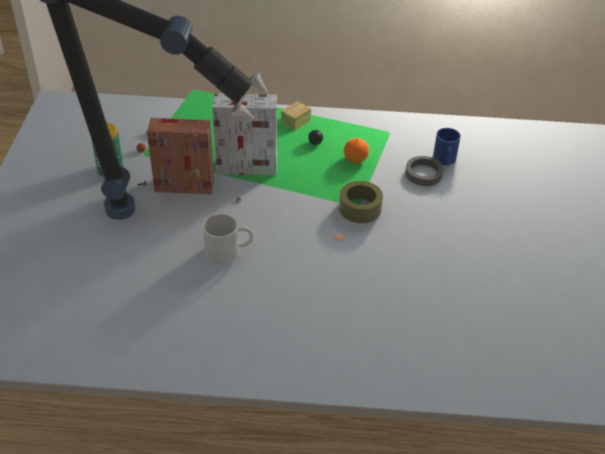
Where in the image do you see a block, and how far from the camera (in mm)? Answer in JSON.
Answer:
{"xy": [296, 116], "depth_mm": 2396}

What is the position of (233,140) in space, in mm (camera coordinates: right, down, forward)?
(-180, -225, 2189)

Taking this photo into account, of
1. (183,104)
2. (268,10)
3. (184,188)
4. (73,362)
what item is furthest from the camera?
(268,10)

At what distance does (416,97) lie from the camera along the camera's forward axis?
2.849 meters

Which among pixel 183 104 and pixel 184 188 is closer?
pixel 184 188

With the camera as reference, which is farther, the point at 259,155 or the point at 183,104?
the point at 183,104

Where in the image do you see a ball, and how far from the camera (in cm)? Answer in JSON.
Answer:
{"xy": [315, 137], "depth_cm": 234.0}

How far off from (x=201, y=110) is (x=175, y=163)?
382mm

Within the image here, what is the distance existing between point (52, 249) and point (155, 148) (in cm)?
35.2

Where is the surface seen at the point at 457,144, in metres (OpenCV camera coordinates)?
(0.421, -0.224, 2.283)

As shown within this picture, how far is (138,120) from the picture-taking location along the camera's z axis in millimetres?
2435

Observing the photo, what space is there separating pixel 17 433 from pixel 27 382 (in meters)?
0.730

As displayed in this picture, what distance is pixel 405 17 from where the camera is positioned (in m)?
2.645

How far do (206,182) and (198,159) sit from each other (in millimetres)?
78

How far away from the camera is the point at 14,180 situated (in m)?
2.231

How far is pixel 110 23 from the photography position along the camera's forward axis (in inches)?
107.76

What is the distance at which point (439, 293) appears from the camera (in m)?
1.974

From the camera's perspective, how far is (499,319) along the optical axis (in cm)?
192.1

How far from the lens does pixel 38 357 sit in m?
1.813
